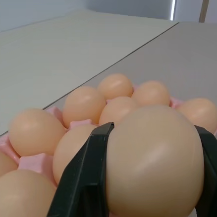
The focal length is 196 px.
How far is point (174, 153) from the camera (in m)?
0.063
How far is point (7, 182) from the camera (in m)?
0.096
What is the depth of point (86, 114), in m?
0.166
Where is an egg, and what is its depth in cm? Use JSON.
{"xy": [153, 166], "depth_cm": 6.1}
